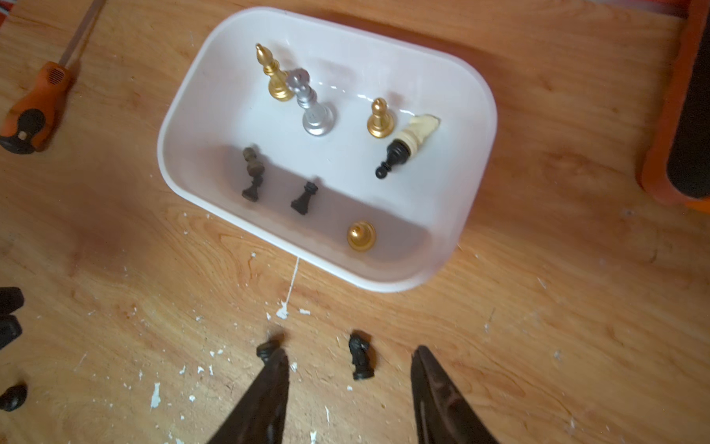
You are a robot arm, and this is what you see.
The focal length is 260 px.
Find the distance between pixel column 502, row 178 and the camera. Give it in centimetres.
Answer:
23.2 centimetres.
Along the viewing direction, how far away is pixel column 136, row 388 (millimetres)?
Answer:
254 millimetres.
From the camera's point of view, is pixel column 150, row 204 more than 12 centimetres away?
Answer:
Yes.
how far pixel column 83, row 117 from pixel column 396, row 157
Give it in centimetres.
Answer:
39.2 centimetres.
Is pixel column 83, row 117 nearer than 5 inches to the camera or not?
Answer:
No.
